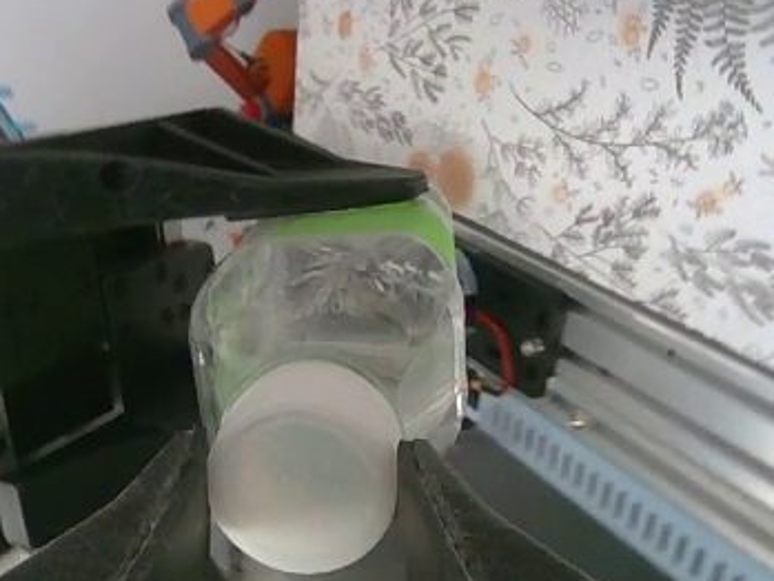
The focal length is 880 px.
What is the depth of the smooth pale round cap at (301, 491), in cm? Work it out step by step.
Actual span ~ 3.4 cm
Endpoints: (296, 573), (310, 363)
Apparent span = sqrt((310 - 296)**2 + (573 - 363)**2) = 210 px
Depth = focal length * actual span / apparent span = 880 * 3.4 / 210 = 14.2 cm
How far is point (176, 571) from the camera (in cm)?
10.4
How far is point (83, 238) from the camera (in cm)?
24.0
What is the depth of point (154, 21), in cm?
73.6
